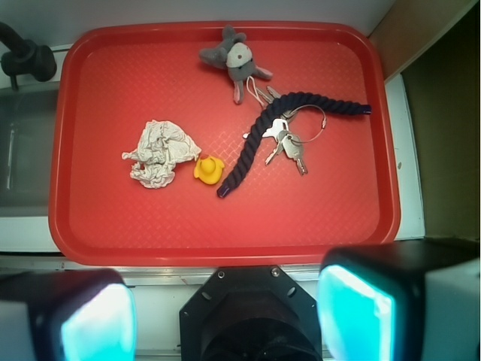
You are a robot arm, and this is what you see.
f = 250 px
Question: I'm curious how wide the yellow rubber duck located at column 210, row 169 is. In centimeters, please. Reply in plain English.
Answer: Side to side, the width of the yellow rubber duck located at column 210, row 169 is about 3.2cm.

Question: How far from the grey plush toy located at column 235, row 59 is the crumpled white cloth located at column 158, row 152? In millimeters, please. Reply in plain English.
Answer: The actual distance between the crumpled white cloth located at column 158, row 152 and the grey plush toy located at column 235, row 59 is close to 138mm.

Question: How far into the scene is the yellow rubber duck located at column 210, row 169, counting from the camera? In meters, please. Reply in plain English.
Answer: The z-distance from the camera to the yellow rubber duck located at column 210, row 169 is 0.278m.

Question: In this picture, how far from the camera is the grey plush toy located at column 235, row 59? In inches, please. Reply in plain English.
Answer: Looking through the camera, the grey plush toy located at column 235, row 59 is about 11.0in away.

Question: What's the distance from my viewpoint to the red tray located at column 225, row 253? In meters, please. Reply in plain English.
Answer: The red tray located at column 225, row 253 is at a depth of 0.274m.

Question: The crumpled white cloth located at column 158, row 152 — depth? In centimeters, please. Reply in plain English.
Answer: From the viewpoint of this photo, the crumpled white cloth located at column 158, row 152 is 27.6cm away.

